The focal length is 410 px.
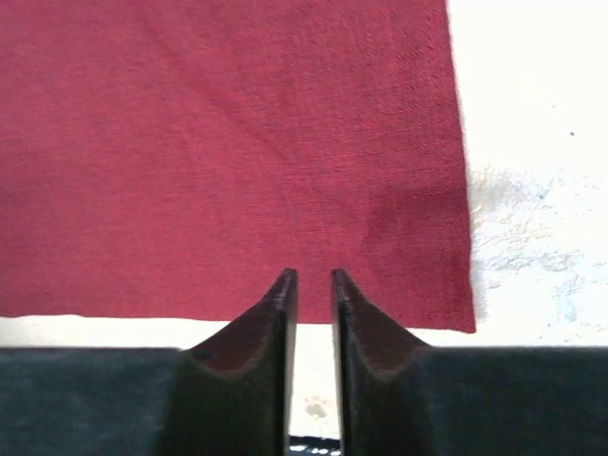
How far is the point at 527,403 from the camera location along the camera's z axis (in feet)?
0.10

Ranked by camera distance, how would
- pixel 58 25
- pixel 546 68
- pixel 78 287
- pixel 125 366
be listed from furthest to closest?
pixel 78 287
pixel 58 25
pixel 546 68
pixel 125 366

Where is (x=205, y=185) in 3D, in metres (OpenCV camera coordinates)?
(-0.049, -0.021, 0.208)

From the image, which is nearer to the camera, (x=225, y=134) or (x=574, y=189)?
(x=574, y=189)

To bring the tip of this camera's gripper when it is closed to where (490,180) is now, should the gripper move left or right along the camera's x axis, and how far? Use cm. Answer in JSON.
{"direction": "right", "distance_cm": 7.0}

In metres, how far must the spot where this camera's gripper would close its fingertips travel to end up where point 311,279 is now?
0.06

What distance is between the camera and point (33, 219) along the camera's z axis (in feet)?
0.86

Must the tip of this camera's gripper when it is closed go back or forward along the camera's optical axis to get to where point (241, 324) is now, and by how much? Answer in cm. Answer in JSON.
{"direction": "back", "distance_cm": 5.5}

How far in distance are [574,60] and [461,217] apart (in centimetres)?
6.8

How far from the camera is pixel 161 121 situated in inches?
7.93

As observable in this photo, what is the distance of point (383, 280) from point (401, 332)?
109mm

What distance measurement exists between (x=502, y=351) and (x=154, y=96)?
7.84 inches

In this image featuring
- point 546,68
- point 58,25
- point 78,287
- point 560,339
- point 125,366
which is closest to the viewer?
point 125,366

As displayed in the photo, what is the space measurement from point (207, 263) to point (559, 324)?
0.573 feet

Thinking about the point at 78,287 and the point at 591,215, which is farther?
the point at 78,287

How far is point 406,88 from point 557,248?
0.09 meters

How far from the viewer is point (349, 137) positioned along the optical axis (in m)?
0.17

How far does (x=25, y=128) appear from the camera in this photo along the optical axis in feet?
0.77

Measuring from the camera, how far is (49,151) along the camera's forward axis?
235 mm

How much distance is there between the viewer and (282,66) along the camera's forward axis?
171mm

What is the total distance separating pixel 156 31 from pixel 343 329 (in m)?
0.16

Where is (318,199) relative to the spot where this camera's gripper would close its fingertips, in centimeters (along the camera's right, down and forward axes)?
(0.3, -3.1, 4.0)

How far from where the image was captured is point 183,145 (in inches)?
8.00

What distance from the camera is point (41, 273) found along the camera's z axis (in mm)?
284

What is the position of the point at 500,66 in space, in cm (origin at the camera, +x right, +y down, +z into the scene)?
(7.0, -5.8, 14.4)

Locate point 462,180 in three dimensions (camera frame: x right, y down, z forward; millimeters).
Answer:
(64, -19, 164)

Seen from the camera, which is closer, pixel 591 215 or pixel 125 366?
pixel 125 366
